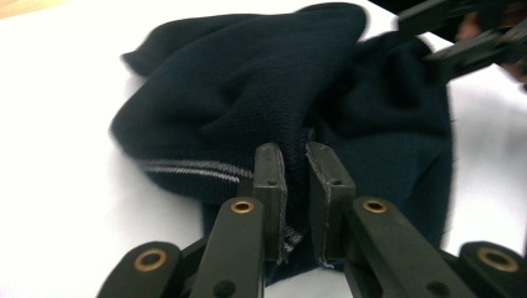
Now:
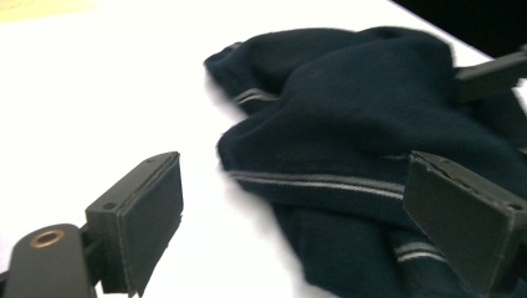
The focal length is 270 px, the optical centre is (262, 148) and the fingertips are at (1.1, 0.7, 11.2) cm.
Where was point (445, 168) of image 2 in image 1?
[316, 152]
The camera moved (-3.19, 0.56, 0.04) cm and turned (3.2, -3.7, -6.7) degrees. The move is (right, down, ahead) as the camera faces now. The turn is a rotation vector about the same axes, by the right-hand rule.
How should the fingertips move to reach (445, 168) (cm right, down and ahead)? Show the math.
Match in image 1: (316, 152)
Lens distortion: small
With the camera's turn undone = (316, 152) rotated by (-3.2, 3.7, 6.7) degrees = (333, 175)
Shift in x = 333 − 445 = -112 px
Pixels from centre = 333 − 262 = 71 px
Depth = (focal length × move right − pixels from centre × move ahead) ÷ shift = (270 × (-3.19) − 71 × 0.04) ÷ (-112) = (-861.3 − 2.84) ÷ (-112) = -864.14 ÷ (-112) = 7.7 cm
Right of the camera = (x − centre x) × depth ÷ focal length = (445 − 262) × 7.7 ÷ 270 = 5.2 cm
Down from the camera = (y − centre y) × depth ÷ focal length = (168 − 148) × 7.7 ÷ 270 = 0.6 cm
From the fingertips = (right, down, depth) − fingertips = (5.2, 0.6, 7.7) − (1.1, 0.7, 11.2) = (4.1, -0.1, -3.5) cm
Would the fingertips close on that exact spot? maybe
